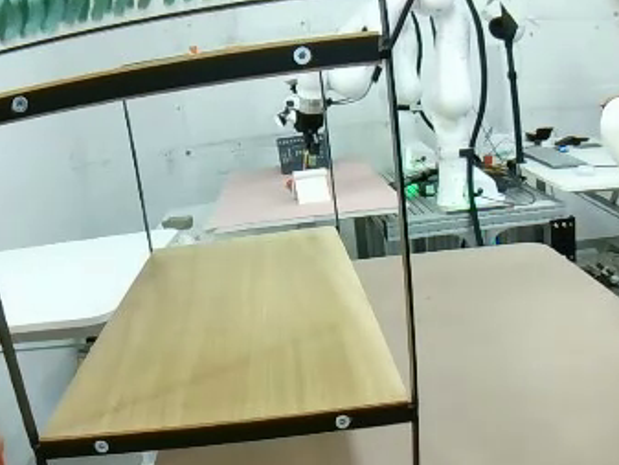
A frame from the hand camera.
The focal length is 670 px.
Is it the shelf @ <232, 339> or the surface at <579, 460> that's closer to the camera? The shelf @ <232, 339>
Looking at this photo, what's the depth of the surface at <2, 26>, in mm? 294 mm
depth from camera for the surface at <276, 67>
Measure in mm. 284 mm
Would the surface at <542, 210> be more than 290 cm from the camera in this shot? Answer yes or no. No
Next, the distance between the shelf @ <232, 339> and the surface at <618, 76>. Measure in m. 3.816 m
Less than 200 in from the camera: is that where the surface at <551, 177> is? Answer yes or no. Yes
